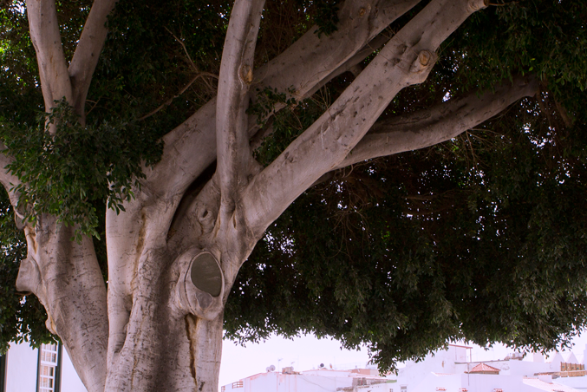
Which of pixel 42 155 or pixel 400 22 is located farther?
pixel 400 22

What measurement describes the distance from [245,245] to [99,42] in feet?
7.90

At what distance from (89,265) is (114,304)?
58 cm

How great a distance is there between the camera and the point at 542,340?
1171 cm

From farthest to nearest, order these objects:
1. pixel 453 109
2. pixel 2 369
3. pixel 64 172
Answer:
pixel 2 369 > pixel 453 109 > pixel 64 172

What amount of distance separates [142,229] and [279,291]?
3548 mm

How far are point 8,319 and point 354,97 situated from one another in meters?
5.41

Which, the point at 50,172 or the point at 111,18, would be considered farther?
the point at 111,18

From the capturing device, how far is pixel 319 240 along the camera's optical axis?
417 inches

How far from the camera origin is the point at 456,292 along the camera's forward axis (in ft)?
36.0

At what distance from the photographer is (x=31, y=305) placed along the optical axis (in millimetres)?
10401

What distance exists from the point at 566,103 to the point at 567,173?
1.59m

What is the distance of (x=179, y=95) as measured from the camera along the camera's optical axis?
9.32 m

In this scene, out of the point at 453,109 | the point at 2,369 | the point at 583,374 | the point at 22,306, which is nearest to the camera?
the point at 453,109

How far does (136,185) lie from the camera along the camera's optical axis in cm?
773

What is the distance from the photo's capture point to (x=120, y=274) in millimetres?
7791

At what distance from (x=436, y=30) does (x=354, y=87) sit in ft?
2.64

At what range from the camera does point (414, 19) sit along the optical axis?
715 centimetres

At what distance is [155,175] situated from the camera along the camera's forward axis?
7978 mm

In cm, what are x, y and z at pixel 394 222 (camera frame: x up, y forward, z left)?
(-33, 1086, -124)

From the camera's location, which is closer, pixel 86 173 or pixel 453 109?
pixel 86 173

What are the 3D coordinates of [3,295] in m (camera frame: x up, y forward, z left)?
(-1.16, 10.12, 3.37)

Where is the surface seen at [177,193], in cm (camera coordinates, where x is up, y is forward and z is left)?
(2, 793, 106)
